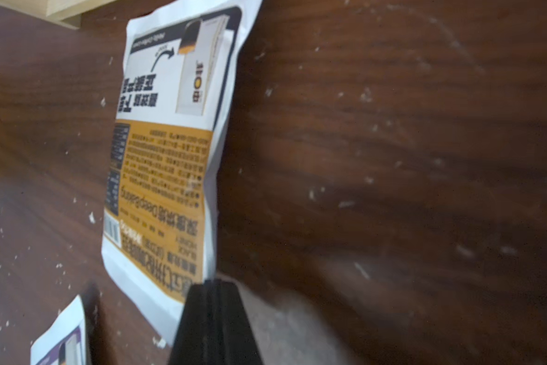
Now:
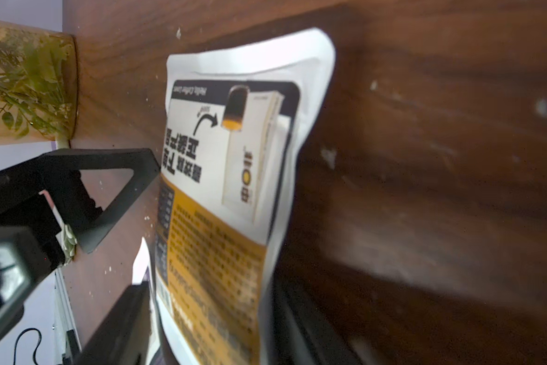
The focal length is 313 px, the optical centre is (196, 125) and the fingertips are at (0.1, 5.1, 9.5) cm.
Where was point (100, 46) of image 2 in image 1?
[12, 90]
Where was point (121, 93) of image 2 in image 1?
[37, 142]
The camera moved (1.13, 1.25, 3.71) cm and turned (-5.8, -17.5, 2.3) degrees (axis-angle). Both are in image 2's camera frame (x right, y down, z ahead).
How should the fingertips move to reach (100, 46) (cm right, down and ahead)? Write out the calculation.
Same point in image 1: (12, 90)
Lens distortion: small, but non-square pixels can throw off triangulation
Depth ≈ 30.7 cm
Right of the camera ≈ -9.5 cm
Down from the camera ≈ -7.3 cm
From the fingertips = (right, down, depth) - fingertips = (-9.5, -7.3, 30.7) - (0.1, 5.1, 9.5) = (-9.6, -12.4, 21.2) cm
Between the fingers? no
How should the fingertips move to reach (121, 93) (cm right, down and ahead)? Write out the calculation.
Same point in image 1: (37, 142)
Lens distortion: small
Without the rotation = (37, 142) rotated by (5.8, 17.5, -2.3) degrees = (144, 114)
Disparity in x = 144 - 121 = 23 px
Pixels from centre = 144 - 196 = -52 px
Depth = (focal length · move right - pixels from centre · move ahead) / disparity = (313 · 1.13 - (-52) · 3.71) / 23 = (353.69 - (-192.92)) / 23 = 546.61 / 23 = 23.8 cm
Right of the camera = (x - centre x) · depth / focal length = (121 - 196) · 23.8 / 313 = -5.7 cm
Down from the camera = (y - centre y) · depth / focal length = (93 - 125) · 23.8 / 313 = -2.4 cm
From the fingertips = (right, down, depth) - fingertips = (-5.7, -2.4, 23.8) - (0.1, 5.1, 9.5) = (-5.8, -7.5, 14.3) cm
Between the fingers? no
